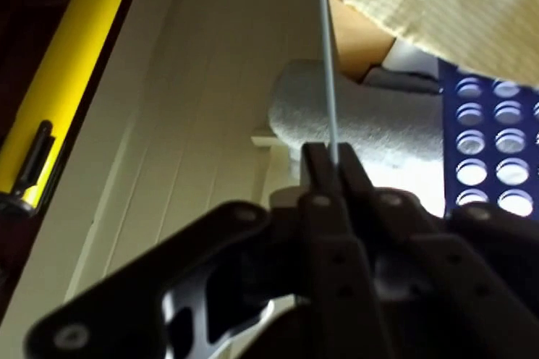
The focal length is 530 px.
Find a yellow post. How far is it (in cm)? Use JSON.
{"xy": [71, 58], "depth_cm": 70.1}
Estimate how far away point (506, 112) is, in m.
0.58
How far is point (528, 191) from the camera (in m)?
0.54
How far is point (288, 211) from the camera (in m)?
0.13
